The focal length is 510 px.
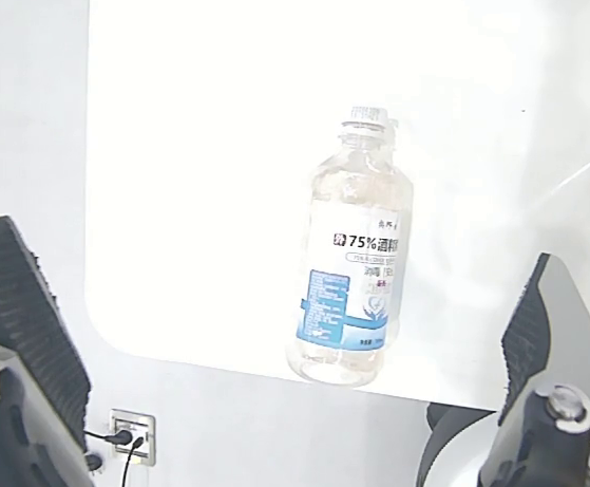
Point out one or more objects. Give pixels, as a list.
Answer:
- clear bottle [351, 264]

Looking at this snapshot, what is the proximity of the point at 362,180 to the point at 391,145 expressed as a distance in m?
0.056

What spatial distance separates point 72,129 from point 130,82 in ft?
2.592

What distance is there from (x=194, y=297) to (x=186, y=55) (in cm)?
19.2

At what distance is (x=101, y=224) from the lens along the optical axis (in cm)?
42.3

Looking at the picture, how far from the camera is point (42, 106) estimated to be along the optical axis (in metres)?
1.109

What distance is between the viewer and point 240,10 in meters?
0.376

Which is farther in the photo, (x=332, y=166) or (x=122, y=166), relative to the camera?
(x=122, y=166)

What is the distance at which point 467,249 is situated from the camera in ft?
1.163

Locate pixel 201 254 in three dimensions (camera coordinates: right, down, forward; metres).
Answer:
(-0.075, 0.008, 0.403)

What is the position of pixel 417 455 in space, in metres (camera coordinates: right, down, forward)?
(0.236, 0.409, 0.979)

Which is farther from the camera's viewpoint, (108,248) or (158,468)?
(158,468)

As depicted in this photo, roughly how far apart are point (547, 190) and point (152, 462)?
41.49 inches

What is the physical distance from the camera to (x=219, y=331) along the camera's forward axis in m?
0.405

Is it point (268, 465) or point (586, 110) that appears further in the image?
point (268, 465)

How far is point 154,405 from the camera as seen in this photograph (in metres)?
1.102

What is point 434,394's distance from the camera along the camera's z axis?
36.8cm

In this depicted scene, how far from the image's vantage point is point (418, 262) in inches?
14.31
